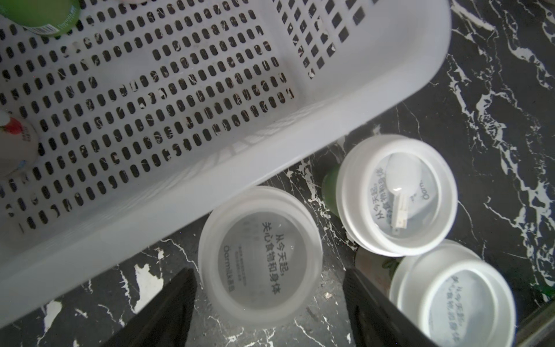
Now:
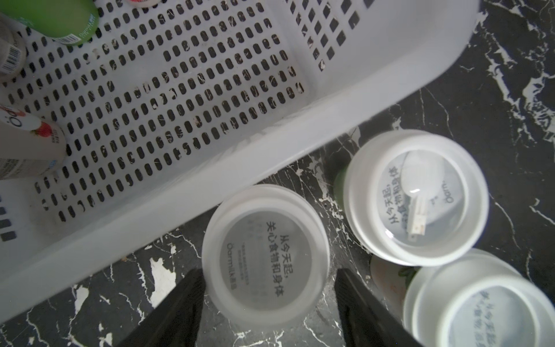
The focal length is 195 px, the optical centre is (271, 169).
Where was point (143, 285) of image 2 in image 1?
[126, 294]
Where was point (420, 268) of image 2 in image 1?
[402, 258]
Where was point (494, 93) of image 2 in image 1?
[455, 106]
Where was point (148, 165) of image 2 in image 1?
[134, 167]
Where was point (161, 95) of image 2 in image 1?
[149, 95]
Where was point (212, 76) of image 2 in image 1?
[203, 78]
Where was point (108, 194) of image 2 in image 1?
[88, 197]
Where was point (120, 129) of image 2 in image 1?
[103, 128]
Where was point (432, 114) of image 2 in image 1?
[405, 123]
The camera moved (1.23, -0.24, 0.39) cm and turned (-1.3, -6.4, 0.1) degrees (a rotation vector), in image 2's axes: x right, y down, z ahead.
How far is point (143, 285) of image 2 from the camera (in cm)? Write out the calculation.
In image 1: (126, 294)
Lens distortion: small, but non-square pixels can throw off triangulation
Estimated depth ≈ 17.3 cm
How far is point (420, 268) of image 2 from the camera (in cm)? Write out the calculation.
In image 1: (402, 258)
Lens distortion: small, but non-square pixels can throw off triangulation
Estimated depth ≈ 11.4 cm
